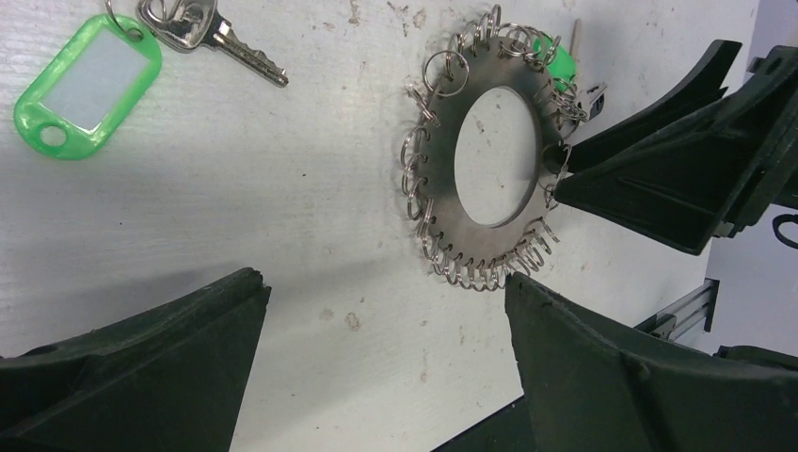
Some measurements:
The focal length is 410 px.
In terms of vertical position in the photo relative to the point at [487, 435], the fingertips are further up.
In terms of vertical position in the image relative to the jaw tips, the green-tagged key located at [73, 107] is further up.
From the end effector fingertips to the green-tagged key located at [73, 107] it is 110 mm.
